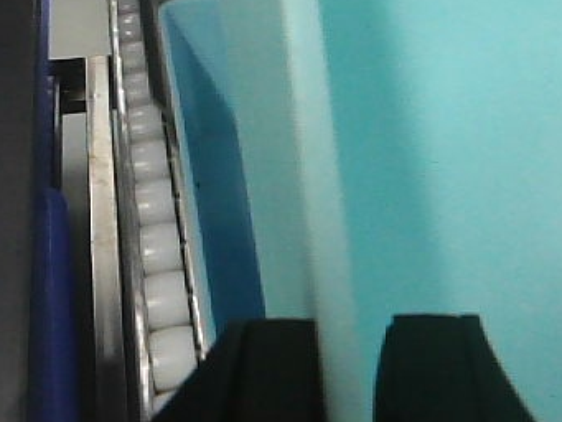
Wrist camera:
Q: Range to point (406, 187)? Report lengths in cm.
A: 21.1
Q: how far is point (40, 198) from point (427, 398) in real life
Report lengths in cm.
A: 41.6
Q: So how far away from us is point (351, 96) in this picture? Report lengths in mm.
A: 215
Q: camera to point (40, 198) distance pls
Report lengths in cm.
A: 47.6
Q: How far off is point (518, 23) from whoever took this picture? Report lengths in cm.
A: 21.7
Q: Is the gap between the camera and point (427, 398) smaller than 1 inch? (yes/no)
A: No
